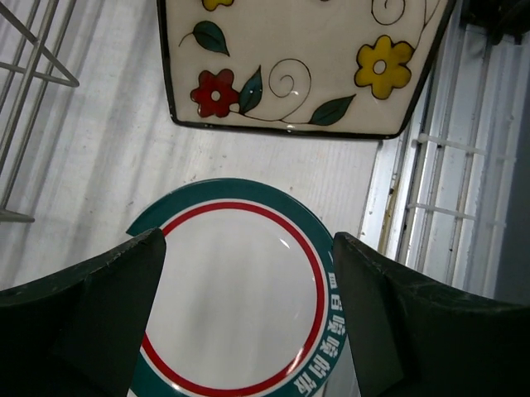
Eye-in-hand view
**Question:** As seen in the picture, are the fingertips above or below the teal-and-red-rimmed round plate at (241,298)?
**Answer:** above

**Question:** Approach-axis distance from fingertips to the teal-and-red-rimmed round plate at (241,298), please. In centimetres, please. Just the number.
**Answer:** 2.9

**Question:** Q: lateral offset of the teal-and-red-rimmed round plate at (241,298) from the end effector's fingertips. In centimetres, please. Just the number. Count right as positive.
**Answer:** -1.0

